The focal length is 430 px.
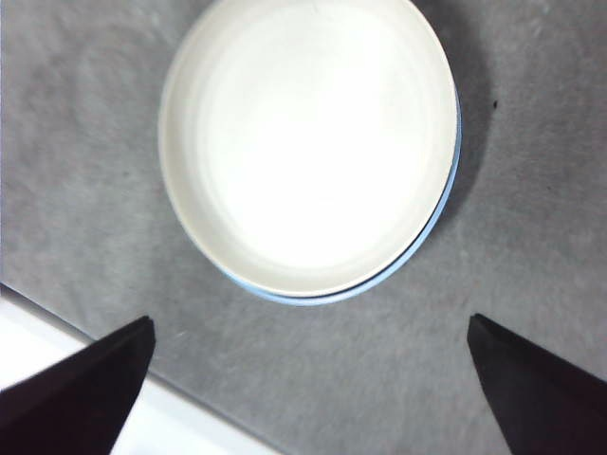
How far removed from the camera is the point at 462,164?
25.4 centimetres

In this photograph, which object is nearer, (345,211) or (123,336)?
(123,336)

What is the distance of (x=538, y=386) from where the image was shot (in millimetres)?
90

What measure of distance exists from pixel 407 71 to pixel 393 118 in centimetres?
2.8

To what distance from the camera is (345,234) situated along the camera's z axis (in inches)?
10.95

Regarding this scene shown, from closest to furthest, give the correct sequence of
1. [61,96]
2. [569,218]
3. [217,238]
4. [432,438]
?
[569,218]
[432,438]
[217,238]
[61,96]

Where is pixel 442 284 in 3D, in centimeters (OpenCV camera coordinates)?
(7.9, 3.5, 25.7)

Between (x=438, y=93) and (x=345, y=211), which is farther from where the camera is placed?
(x=345, y=211)

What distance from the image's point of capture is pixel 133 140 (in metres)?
0.374

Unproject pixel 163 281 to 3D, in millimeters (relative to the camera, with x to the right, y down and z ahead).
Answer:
(-122, 45, 355)

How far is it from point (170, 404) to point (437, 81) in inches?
12.29

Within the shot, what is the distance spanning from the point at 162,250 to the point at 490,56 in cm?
27.8

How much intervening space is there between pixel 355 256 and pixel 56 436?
0.205 m

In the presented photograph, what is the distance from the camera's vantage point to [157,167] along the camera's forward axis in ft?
1.183

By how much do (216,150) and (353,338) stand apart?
0.168m

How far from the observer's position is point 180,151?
0.324 meters

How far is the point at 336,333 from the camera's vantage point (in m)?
0.287

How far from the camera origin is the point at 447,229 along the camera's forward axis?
0.843 feet

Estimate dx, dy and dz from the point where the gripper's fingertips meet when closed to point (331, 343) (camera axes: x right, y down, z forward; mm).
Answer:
(13, 50, 165)

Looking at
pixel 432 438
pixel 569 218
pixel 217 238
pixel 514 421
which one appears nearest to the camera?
pixel 514 421

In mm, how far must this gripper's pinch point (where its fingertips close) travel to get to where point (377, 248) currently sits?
145

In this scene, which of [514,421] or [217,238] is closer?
[514,421]

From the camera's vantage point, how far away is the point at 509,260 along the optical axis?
240 mm

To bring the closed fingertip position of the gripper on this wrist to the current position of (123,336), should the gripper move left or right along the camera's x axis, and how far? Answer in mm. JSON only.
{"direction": "left", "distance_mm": 48}

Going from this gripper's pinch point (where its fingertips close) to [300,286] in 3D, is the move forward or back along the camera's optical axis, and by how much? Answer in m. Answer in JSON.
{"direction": "forward", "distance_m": 0.154}

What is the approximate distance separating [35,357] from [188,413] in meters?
0.199

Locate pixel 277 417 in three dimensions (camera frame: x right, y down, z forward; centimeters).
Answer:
(-2.4, 13.6, 30.5)
